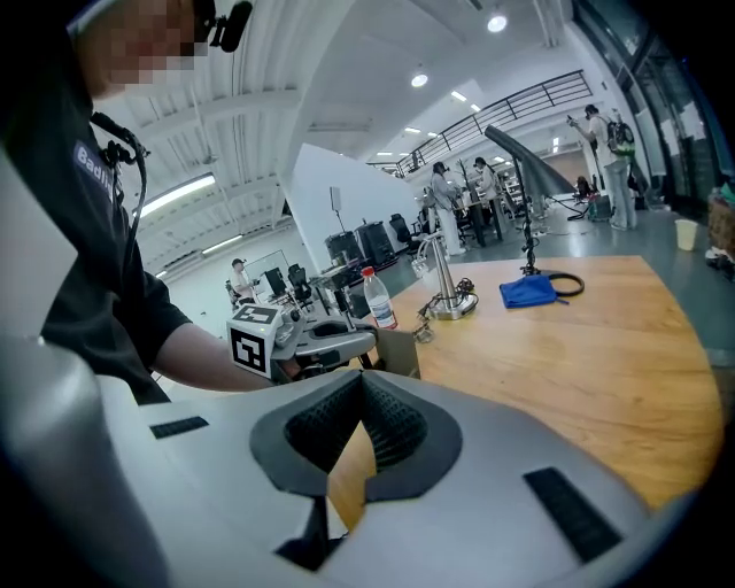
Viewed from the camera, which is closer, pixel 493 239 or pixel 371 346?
pixel 371 346

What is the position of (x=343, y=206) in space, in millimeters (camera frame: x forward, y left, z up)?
(3385, 457, 1736)

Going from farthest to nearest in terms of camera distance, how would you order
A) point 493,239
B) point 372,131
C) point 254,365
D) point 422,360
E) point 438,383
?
point 372,131 → point 493,239 → point 422,360 → point 438,383 → point 254,365

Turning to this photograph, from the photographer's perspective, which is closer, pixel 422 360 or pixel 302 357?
pixel 302 357

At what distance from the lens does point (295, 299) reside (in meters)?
3.511

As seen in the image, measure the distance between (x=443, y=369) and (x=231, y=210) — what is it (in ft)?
14.277

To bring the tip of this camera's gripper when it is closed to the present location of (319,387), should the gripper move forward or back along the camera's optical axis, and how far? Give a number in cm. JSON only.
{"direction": "back", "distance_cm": 2.1}

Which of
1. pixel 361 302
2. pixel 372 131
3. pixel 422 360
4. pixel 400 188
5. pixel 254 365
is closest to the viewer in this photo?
pixel 254 365

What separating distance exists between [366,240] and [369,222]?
53.1 centimetres

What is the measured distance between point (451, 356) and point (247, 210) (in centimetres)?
471.5

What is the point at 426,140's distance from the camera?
4293mm

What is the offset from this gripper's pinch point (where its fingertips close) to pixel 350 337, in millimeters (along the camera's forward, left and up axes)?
(104, 12, -6)

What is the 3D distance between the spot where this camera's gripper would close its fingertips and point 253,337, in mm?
141

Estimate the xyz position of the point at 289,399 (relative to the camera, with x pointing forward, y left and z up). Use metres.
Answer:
(0.067, 0.034, -0.050)

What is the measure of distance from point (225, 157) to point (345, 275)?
2343 mm

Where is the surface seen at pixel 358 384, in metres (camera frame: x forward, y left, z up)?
(0.101, 0.004, -0.059)

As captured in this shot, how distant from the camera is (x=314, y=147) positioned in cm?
294.2

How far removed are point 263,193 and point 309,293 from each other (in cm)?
239.7

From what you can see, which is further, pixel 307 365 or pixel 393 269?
pixel 393 269

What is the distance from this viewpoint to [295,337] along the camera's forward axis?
217 mm

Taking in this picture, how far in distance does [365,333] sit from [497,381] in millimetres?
269

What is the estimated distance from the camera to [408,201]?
4.292 meters

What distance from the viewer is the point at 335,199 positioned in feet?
9.088

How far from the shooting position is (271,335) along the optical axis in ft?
0.608

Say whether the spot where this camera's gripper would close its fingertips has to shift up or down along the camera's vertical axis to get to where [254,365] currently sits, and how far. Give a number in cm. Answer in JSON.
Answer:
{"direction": "down", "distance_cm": 4.1}

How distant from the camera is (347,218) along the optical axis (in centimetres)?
343.4

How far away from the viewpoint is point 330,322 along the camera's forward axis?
0.836ft
